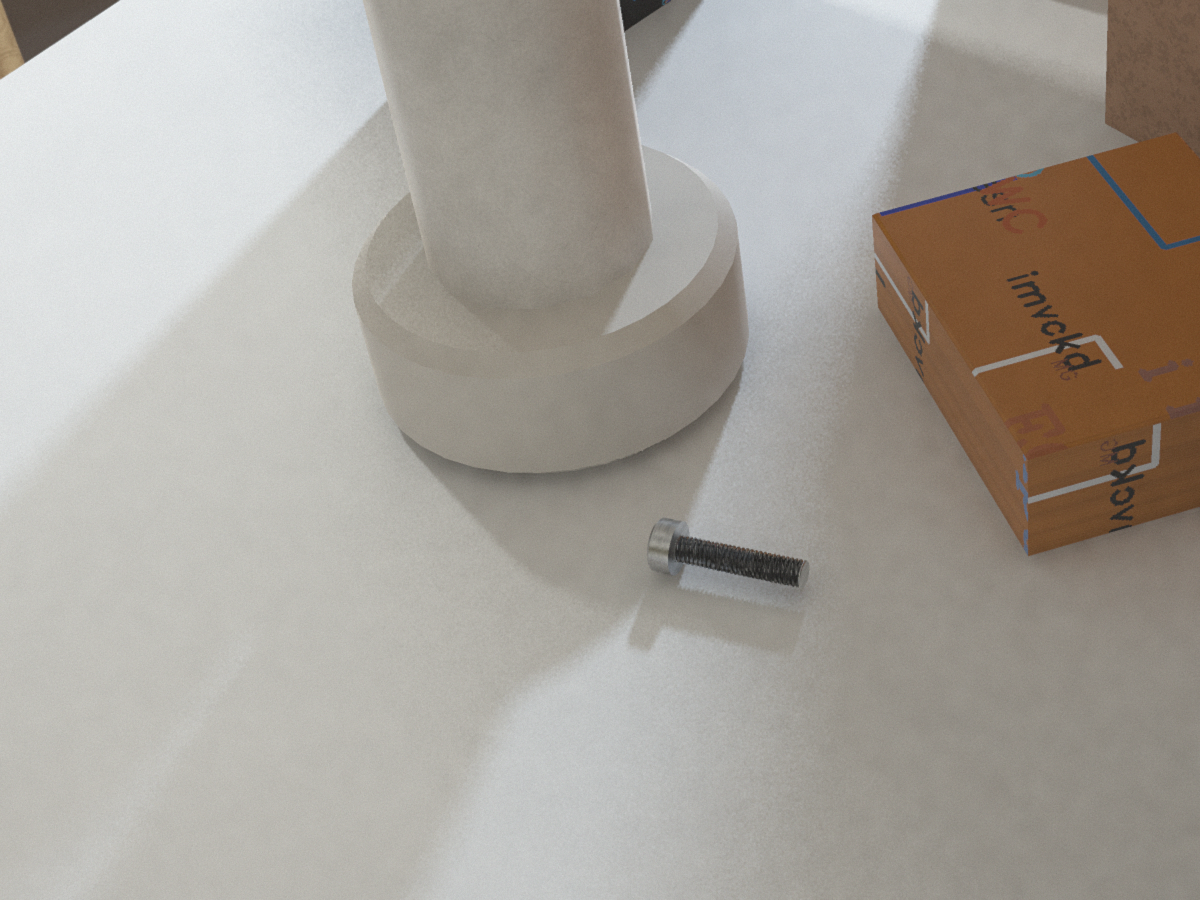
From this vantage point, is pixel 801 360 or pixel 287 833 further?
pixel 801 360

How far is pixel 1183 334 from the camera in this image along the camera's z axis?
0.417 metres

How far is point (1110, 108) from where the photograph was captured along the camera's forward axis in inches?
20.44

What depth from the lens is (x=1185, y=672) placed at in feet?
1.274

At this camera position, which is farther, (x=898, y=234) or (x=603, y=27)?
(x=898, y=234)

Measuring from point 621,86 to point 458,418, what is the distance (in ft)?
0.261

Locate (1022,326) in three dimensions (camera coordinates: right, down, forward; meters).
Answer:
(0.088, -0.026, 0.426)

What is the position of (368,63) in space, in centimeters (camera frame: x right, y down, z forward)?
(-6.7, -11.3, 59.9)

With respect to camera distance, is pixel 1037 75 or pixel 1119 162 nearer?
pixel 1119 162

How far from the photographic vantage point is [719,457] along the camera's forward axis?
1.481 feet

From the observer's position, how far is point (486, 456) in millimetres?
451

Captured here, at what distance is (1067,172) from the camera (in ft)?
1.520

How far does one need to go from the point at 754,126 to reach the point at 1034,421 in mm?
169

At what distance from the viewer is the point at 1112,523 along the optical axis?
0.415 m

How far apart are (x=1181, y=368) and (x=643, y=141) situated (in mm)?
185

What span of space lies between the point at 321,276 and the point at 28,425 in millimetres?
82

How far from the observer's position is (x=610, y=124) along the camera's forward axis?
42.4 cm

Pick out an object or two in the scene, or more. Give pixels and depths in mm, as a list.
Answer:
- box (1061,334): 422 mm
